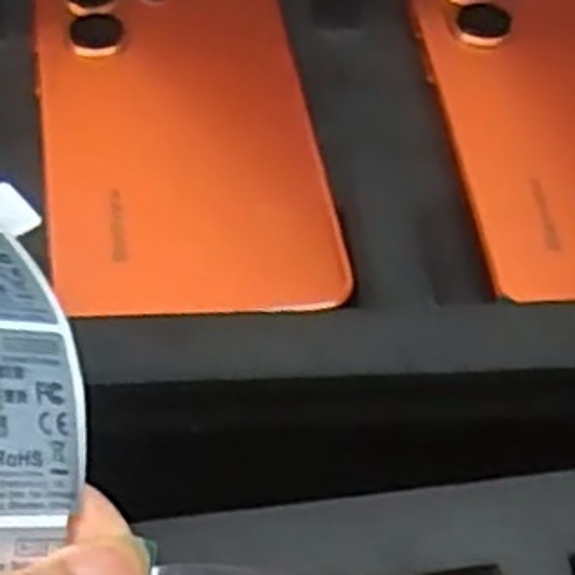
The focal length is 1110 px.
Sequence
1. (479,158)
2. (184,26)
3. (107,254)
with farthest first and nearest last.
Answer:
(184,26) > (479,158) > (107,254)

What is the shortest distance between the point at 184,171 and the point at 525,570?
0.144 metres

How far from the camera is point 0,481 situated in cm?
18.4

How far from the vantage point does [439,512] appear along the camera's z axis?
235mm

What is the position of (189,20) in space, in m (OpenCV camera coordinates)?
(-0.031, -0.083, 0.350)

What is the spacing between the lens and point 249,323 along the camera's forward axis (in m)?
0.270

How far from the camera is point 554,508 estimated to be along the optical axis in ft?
0.785

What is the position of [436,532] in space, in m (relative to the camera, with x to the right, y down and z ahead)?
(0.031, 0.051, 0.233)

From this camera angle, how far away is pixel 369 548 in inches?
9.02

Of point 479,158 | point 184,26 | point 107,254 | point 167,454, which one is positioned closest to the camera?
point 167,454

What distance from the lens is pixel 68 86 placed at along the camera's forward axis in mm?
327

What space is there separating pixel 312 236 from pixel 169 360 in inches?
2.45

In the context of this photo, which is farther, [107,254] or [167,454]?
[107,254]

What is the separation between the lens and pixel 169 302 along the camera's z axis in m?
0.275

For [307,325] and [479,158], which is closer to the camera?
[307,325]

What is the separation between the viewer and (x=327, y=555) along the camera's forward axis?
22.7 cm

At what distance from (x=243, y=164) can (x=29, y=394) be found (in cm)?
13.6

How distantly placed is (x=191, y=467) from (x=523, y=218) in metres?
0.114

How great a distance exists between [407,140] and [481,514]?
0.423 feet

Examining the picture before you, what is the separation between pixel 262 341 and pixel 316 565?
0.060 meters

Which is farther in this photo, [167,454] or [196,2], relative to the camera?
[196,2]

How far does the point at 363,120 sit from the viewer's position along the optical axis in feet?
1.093

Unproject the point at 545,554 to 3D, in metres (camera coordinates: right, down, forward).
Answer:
(0.053, 0.056, 0.232)
